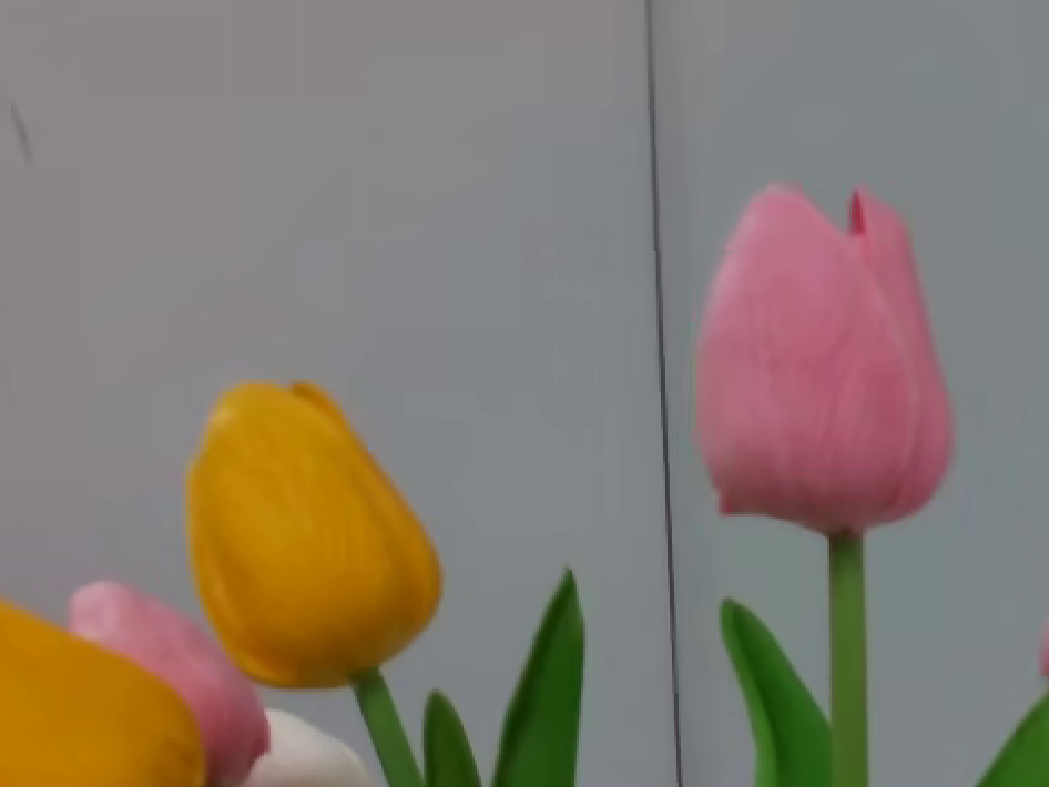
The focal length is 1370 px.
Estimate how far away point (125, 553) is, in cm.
68.6
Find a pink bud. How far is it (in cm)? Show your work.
Position in the image: (111, 615)
Edges: (96, 583), (253, 761)
Size in the image = √((253 − 96)² + (761 − 583)²) = 237 px
True size ≈ 4.2 cm
Depth = focal length × true size / size in the image = 1370 × 4.2 / 237 = 24.3 cm
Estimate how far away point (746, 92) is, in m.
0.711
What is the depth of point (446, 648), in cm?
77.1
